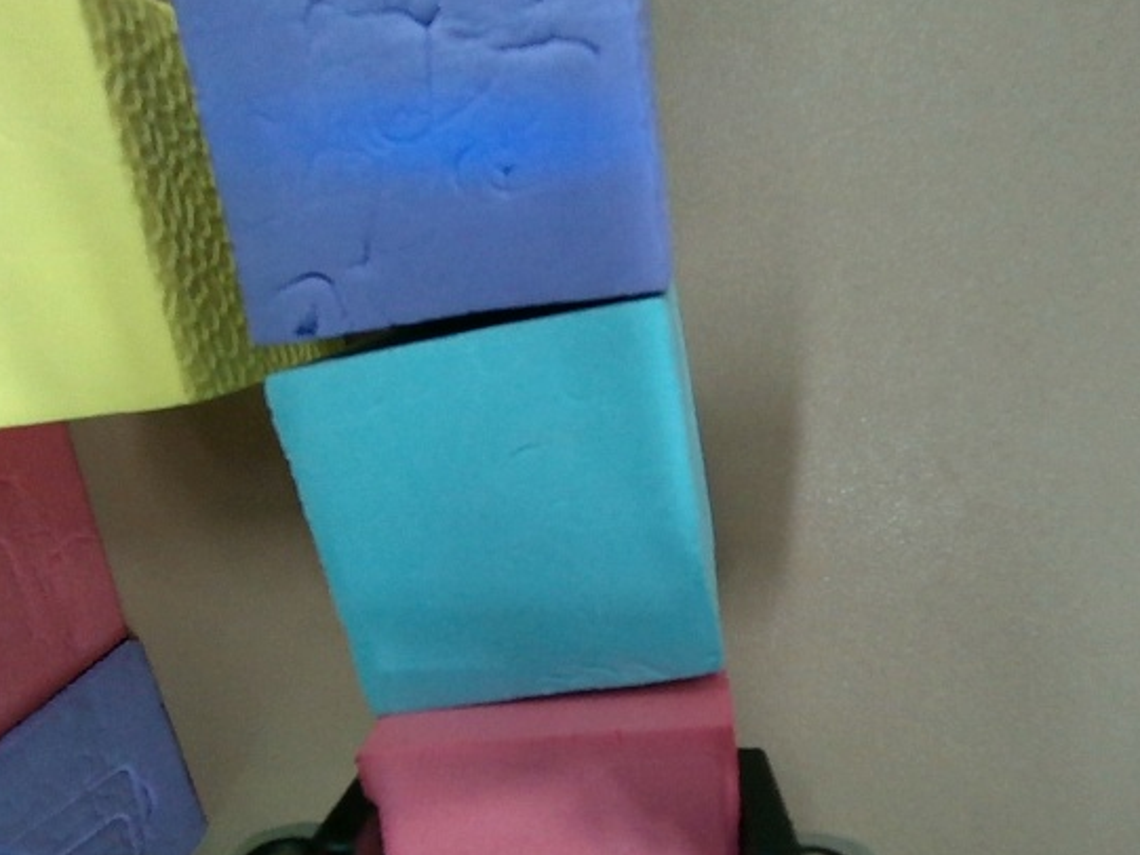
Q: If y grows downward from the top of the photo, does the light blue block at (502, 483) have a smaller y than the yellow block at (91, 287)?
A: no
Q: If the image is read out row by row starting from the top, is the yellow block at (91, 287) reached after the red block at (563, 828)?
A: no
Q: Is this statement false or true: the yellow block at (91, 287) is not to the left of the red block at (563, 828)?
A: false
Q: If the light blue block at (502, 483) is dragged toward the yellow block at (91, 287), which side of the light blue block at (502, 483) trails, right or left?
A: right
